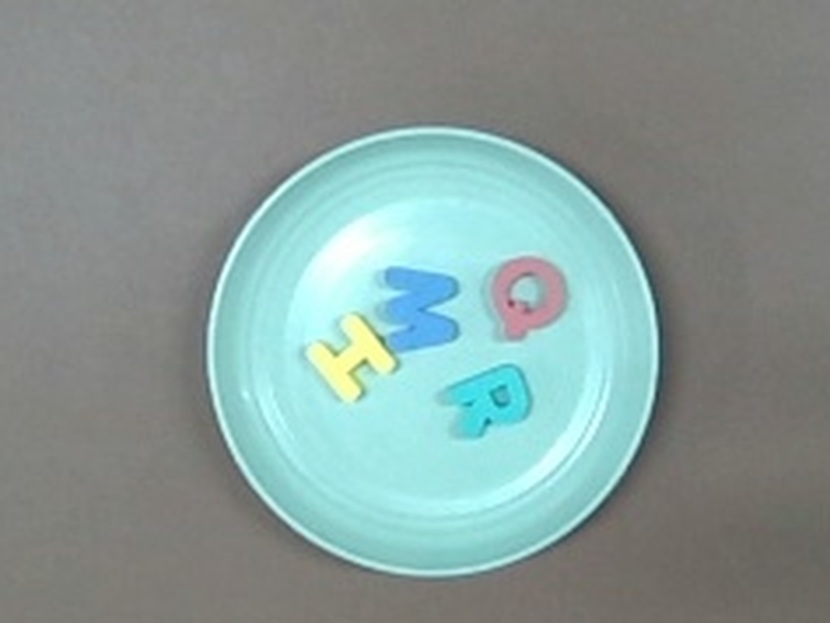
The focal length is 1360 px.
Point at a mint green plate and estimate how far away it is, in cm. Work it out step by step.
Pixel: (351, 467)
Edges: (208, 351), (660, 351)
Span in the image = 660 - 208 = 452 px
Actual span ~ 20.1 cm
Depth = focal length * actual span / span in the image = 1360 * 20.1 / 452 = 60.5 cm
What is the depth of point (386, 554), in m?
0.61
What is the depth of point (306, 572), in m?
0.64
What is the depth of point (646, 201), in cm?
61.8
